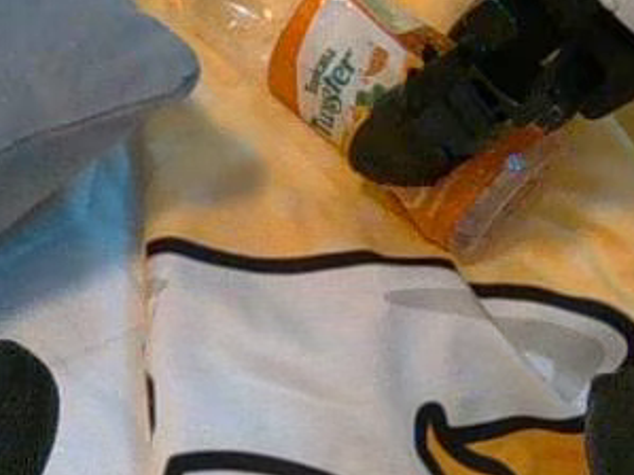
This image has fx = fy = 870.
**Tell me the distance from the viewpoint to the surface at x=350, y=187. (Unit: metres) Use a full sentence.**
The estimated depth of the surface at x=350, y=187 from the camera is 0.323 m.

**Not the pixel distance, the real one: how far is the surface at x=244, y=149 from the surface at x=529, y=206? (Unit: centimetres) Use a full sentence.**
The distance of the surface at x=244, y=149 from the surface at x=529, y=206 is about 10.4 cm.

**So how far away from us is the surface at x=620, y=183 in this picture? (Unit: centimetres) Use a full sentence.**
Relative to the camera, the surface at x=620, y=183 sits at a depth of 32.0 cm.

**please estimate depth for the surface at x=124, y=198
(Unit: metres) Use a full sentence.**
In this image, the depth of the surface at x=124, y=198 is roughly 0.335 m.

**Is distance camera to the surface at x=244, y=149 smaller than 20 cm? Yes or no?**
no

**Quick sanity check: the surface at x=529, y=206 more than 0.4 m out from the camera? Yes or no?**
no

